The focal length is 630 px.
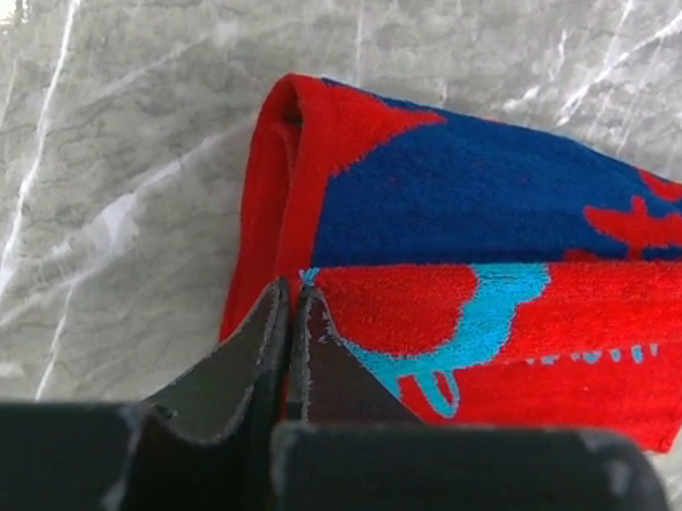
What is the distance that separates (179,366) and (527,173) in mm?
136

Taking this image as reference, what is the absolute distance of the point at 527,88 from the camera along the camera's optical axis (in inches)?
9.51

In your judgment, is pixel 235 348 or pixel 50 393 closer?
pixel 235 348

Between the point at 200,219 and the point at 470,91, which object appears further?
the point at 470,91

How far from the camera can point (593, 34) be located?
9.78 inches

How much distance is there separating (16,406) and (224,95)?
16.9 cm

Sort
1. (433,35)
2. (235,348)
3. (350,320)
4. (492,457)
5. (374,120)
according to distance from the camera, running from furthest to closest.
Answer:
(433,35) > (374,120) > (350,320) > (235,348) > (492,457)

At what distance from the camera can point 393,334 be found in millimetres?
154

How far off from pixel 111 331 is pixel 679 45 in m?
0.259

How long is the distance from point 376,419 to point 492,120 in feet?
0.562

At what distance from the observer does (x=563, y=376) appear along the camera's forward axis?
28.4 cm

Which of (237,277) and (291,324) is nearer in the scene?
(291,324)

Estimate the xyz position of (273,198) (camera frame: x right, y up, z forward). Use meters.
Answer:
(-0.020, 0.017, 0.189)

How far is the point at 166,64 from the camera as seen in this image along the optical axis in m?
0.182

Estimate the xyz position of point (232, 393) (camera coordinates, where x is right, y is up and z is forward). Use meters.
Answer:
(-0.015, -0.018, 0.084)

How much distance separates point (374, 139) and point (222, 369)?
0.110 meters

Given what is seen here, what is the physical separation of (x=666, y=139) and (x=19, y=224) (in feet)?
0.871

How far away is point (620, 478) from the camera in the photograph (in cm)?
3.3

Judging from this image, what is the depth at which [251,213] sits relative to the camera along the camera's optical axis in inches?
7.71

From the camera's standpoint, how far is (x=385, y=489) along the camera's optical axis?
0.032m

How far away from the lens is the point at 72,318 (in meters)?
0.191

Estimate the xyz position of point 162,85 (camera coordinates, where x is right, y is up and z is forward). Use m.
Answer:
(-0.054, 0.051, 0.183)

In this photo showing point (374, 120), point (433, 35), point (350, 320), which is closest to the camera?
point (350, 320)
